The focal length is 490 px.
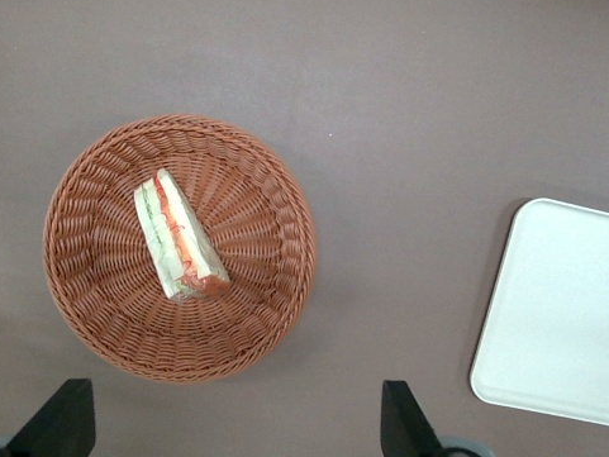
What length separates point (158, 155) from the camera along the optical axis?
0.55m

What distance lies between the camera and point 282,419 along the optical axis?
2.008ft

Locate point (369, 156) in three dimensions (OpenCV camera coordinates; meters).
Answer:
(0.076, -0.085, 0.586)

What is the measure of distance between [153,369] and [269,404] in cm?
15.6

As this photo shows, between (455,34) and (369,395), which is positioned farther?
(369,395)

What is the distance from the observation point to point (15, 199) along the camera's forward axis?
0.55 meters

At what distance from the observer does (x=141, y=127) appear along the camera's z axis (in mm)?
504

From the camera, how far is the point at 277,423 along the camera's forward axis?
24.08 inches

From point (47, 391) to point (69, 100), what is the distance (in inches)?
13.71

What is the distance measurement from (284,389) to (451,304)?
23.2cm

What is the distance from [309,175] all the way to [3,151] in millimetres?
353

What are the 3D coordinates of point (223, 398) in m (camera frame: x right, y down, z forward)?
(-0.101, 0.210, 0.601)

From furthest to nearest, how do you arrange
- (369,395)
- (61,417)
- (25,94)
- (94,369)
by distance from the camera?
(369,395) → (94,369) → (25,94) → (61,417)

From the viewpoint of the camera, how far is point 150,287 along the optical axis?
564 millimetres

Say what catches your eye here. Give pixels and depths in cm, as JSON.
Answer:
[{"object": "flat cream tray", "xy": [585, 319], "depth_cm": 63.7}, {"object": "round reddish-brown wicker basket", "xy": [99, 300], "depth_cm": 55.2}]

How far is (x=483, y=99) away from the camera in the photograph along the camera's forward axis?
59.3 cm

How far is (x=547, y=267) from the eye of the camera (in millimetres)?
623

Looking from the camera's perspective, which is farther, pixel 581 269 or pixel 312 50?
pixel 581 269
